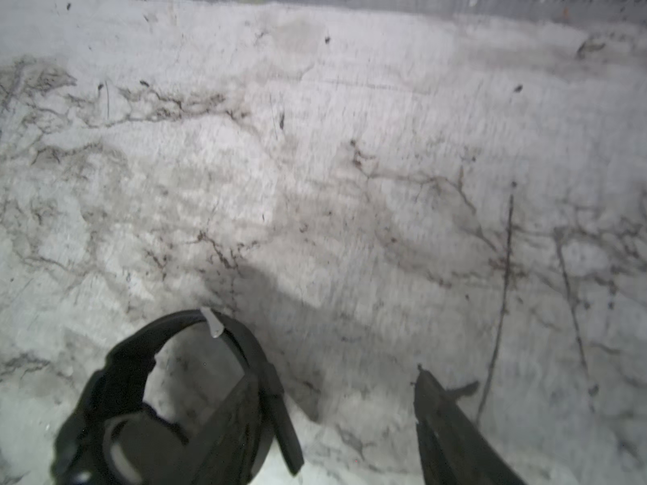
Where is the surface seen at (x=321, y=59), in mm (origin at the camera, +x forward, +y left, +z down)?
(137, 1, -87)

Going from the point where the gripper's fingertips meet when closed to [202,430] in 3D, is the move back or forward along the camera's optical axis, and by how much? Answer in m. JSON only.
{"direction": "back", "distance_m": 0.024}

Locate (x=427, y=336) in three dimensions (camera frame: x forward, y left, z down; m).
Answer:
(0.107, -0.042, 0.035)

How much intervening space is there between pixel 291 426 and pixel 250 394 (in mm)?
28

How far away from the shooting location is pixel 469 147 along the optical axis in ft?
0.367

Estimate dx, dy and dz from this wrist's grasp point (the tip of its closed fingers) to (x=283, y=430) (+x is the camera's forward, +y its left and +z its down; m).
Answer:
(0.006, 0.020, 0.016)

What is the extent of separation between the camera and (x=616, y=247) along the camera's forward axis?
0.306 feet

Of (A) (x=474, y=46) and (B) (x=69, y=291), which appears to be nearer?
(A) (x=474, y=46)

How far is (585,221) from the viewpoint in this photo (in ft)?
0.319

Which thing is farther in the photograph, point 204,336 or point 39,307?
point 39,307

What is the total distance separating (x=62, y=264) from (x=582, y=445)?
0.256 meters

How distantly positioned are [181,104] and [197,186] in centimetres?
4.9

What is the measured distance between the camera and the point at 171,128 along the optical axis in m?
0.158

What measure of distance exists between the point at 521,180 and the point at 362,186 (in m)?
0.065

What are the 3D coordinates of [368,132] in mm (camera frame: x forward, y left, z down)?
(125, -22, -48)

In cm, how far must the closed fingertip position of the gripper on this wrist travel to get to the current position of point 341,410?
2.3

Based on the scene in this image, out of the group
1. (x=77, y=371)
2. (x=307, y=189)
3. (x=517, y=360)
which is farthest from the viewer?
(x=77, y=371)

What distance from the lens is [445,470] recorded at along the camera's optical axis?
0.253 feet

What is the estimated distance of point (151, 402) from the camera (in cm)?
13.8

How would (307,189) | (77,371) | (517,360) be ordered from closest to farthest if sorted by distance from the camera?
(517,360)
(307,189)
(77,371)

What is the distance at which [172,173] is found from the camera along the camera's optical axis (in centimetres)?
15.3

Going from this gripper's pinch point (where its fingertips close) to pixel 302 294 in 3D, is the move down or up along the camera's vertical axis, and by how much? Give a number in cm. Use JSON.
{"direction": "up", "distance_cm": 2.7}

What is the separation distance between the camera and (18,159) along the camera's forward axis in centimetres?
18.9

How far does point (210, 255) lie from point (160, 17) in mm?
149

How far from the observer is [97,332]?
152 millimetres

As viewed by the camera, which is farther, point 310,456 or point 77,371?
point 77,371
